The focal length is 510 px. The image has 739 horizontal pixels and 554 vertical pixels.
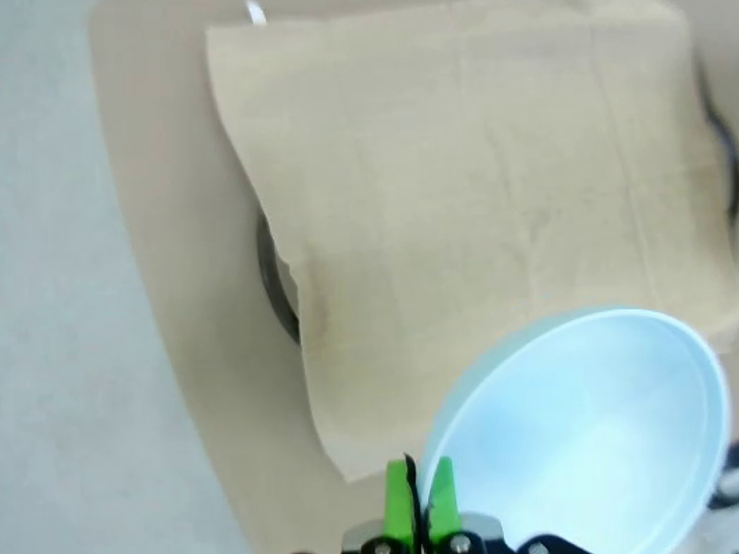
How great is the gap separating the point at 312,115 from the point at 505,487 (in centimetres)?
29.3

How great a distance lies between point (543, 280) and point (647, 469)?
0.261 metres

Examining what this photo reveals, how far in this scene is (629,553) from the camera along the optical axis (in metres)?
0.162

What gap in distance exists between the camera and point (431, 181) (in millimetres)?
383

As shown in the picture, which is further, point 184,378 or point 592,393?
point 184,378

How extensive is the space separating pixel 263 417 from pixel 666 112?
466 millimetres

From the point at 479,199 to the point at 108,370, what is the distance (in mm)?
358

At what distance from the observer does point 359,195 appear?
0.379 metres

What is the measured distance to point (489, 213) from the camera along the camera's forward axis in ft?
1.292

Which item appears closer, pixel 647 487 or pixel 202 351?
pixel 647 487

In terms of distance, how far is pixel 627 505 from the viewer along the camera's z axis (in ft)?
0.533

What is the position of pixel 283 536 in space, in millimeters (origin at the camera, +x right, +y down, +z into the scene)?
(-80, 233, 413)

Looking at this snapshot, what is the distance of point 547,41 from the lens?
0.382 m

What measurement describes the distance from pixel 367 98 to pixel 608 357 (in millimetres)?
280

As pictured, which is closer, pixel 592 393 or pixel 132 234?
pixel 592 393

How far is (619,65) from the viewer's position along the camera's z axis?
40.0cm

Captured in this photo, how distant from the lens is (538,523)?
16.0 cm

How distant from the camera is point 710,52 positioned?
0.426 m

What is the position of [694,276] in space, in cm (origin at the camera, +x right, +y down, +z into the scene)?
(33.5, -0.5, 45.1)

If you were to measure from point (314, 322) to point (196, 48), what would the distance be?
0.231 meters

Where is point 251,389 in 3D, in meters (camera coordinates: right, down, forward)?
(-0.094, 0.088, 0.389)
